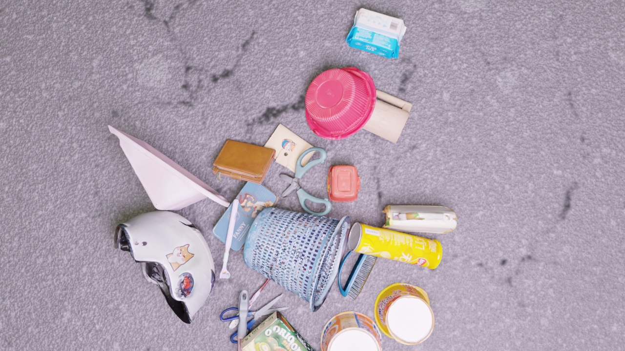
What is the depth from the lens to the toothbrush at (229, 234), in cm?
106.2
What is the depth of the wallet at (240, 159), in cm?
109.8
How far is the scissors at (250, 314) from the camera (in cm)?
109.4
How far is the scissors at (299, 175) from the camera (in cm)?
108.8
